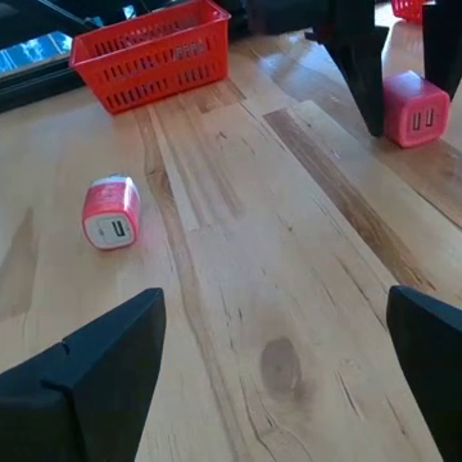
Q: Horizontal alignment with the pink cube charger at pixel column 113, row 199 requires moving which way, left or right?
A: Left
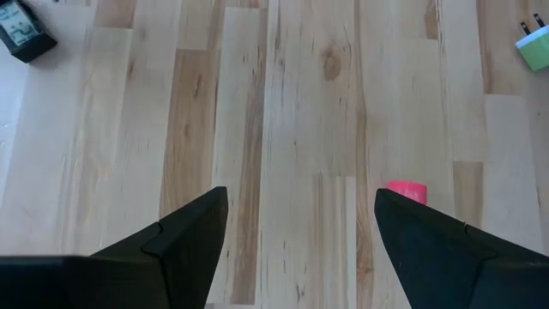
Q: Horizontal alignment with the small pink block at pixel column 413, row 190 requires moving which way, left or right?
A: Right
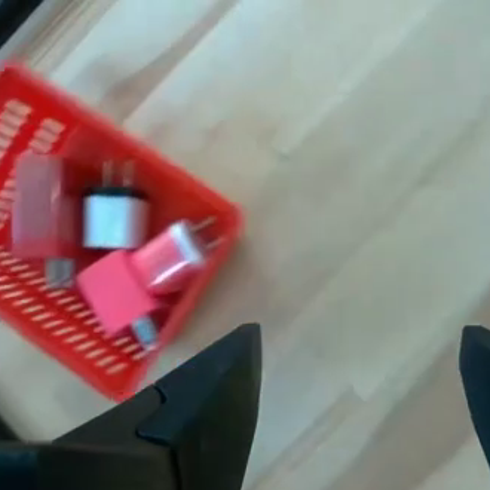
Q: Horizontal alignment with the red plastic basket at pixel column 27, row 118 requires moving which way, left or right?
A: Left
